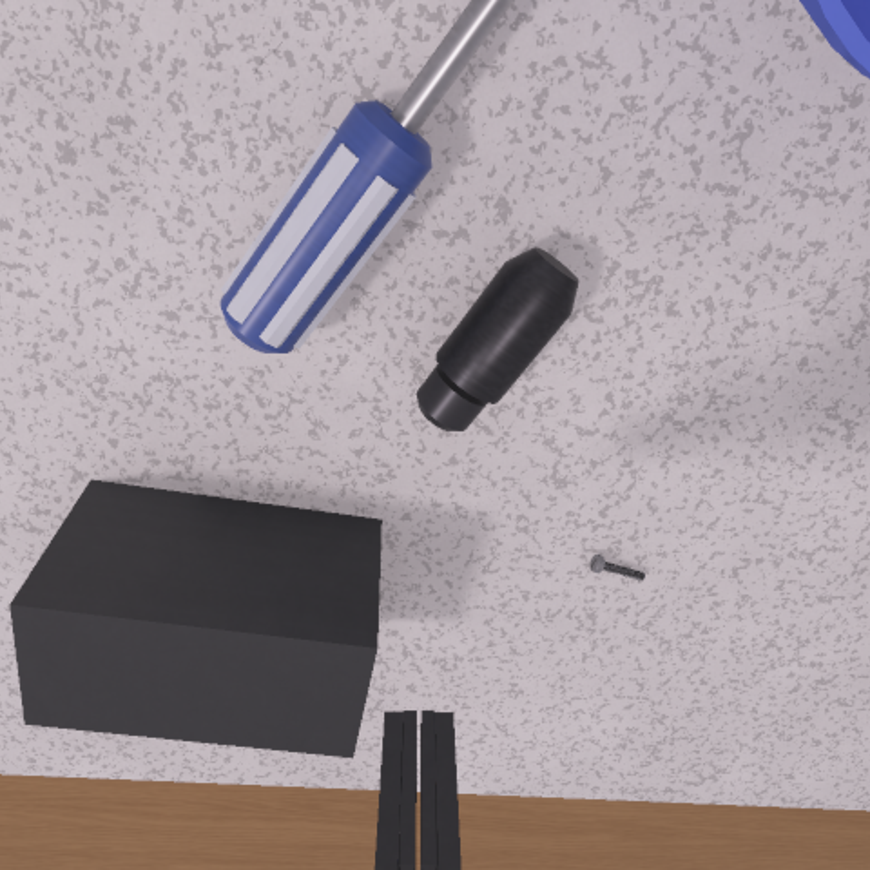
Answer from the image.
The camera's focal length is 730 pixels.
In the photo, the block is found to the left of the gripper.
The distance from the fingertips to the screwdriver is 10.6 centimetres.
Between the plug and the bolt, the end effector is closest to the plug.
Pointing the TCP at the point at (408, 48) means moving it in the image up.
